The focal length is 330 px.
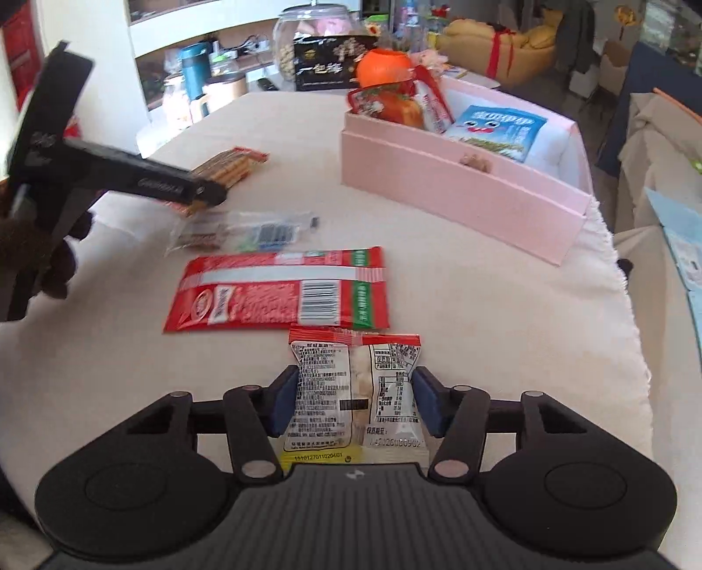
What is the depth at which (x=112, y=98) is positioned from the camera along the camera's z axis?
1082 millimetres

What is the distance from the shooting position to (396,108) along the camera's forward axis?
0.25 m

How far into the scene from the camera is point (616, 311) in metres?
0.19

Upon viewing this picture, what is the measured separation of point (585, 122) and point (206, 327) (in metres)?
3.15

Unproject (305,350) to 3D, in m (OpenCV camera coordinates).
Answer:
(-0.024, 0.026, 0.151)

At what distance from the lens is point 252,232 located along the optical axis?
23.7cm

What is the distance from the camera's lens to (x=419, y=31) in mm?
2528

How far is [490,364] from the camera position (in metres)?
0.17

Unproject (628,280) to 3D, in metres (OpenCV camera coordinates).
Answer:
(0.633, -0.035, 0.562)

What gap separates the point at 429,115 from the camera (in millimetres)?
268

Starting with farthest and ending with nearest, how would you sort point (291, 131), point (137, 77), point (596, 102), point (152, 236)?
point (596, 102), point (137, 77), point (291, 131), point (152, 236)

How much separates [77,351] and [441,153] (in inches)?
11.87

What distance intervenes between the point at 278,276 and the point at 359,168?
0.12m

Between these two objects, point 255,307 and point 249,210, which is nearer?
point 255,307

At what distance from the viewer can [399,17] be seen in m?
2.31

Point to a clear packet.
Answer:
[246, 232]

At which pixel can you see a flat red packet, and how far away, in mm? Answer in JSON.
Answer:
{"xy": [281, 291], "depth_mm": 196}

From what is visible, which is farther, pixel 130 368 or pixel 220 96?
pixel 220 96

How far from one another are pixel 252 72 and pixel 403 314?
212.2cm
